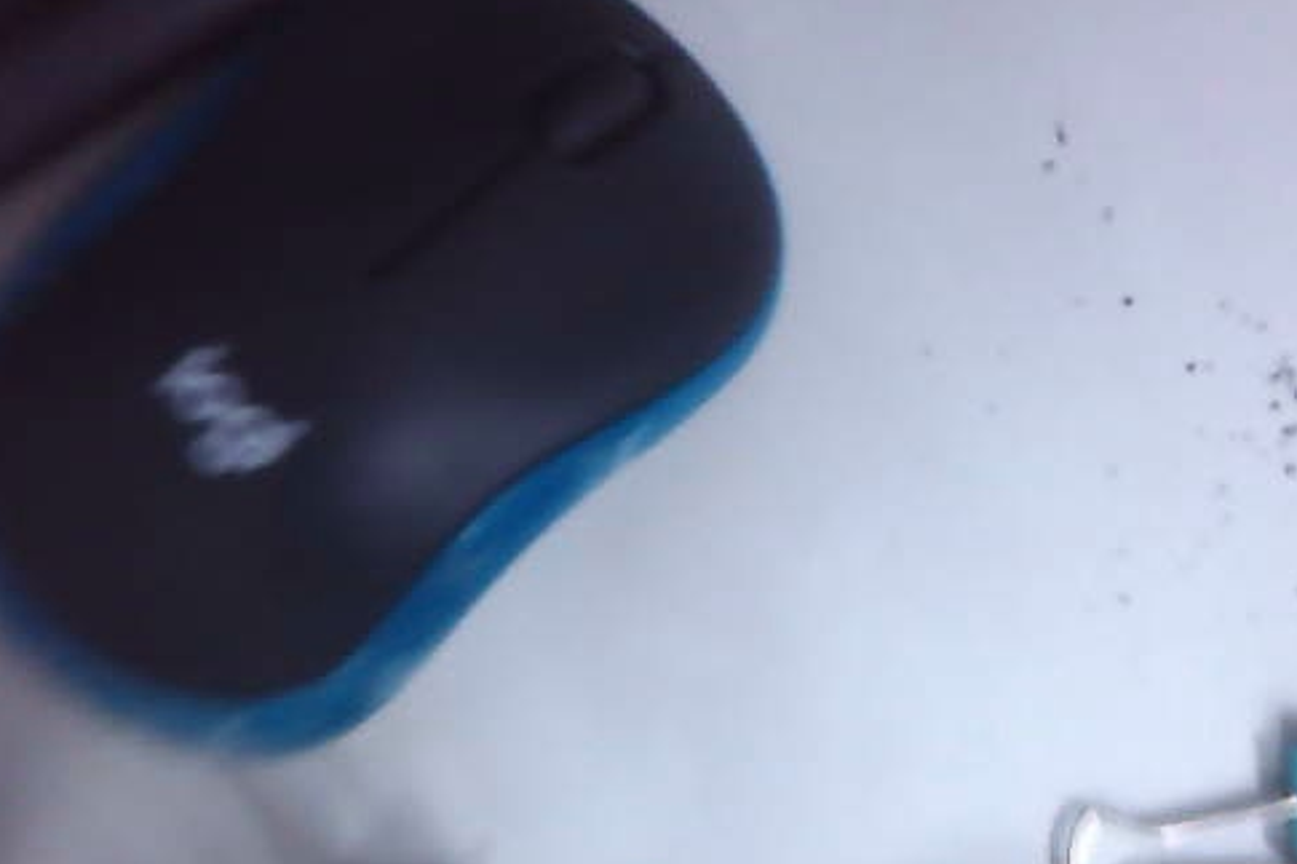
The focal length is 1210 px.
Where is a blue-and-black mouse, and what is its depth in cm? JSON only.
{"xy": [447, 244], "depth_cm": 11.4}
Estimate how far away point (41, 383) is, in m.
0.107
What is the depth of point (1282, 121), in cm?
17.1
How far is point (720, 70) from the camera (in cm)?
15.4
